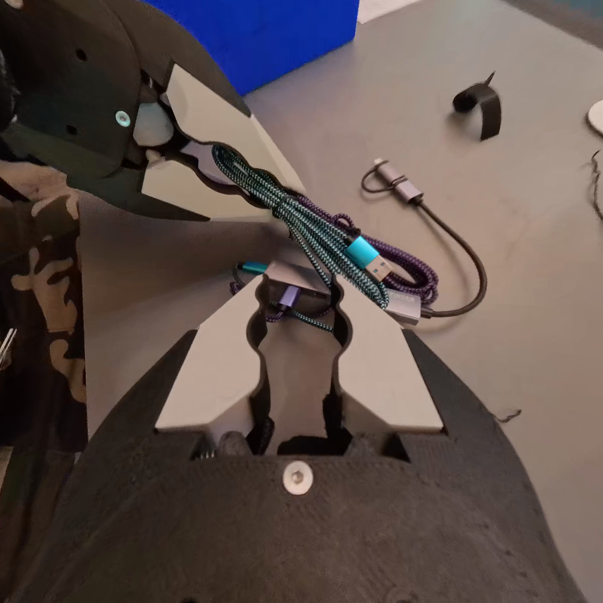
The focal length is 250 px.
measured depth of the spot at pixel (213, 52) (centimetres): 26.0
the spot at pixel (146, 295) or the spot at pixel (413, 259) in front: spot at pixel (413, 259)
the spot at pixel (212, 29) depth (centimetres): 24.5
